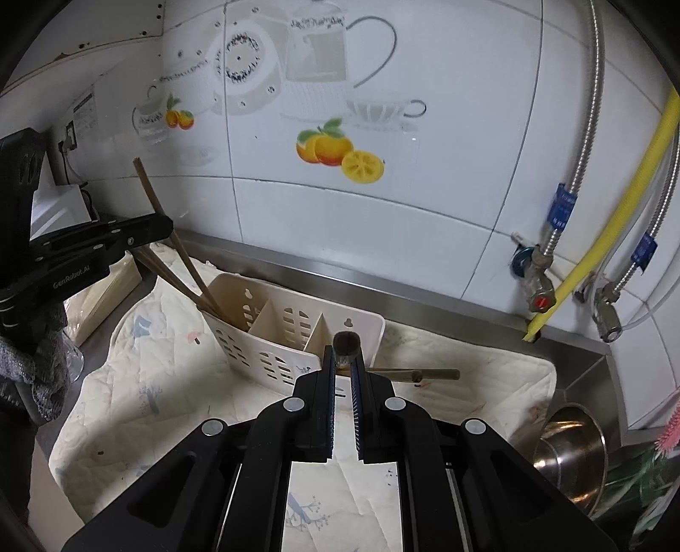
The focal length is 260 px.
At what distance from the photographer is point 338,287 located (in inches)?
13.73

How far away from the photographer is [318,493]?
0.785ft

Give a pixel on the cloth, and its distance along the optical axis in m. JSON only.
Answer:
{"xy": [128, 382], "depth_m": 0.301}

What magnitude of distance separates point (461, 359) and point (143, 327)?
52.8 cm

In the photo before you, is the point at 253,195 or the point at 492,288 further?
the point at 253,195

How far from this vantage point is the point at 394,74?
17.6cm

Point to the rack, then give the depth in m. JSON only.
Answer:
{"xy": [293, 336], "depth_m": 0.324}

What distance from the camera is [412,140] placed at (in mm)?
218

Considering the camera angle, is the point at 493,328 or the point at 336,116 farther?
the point at 493,328

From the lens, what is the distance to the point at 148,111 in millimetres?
257

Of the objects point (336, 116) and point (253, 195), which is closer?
point (336, 116)

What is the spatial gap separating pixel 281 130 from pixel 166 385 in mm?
385

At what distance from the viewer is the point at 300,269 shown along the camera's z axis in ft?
1.16

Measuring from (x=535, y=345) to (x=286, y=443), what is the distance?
38.3cm

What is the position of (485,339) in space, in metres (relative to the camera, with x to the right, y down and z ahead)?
(0.204, 0.071, 0.321)

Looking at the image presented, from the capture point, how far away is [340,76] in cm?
19.1

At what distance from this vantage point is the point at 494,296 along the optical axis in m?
0.30

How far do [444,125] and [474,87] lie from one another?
52 mm

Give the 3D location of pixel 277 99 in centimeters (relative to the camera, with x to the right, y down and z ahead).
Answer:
(-6.7, -20.5, 22.3)
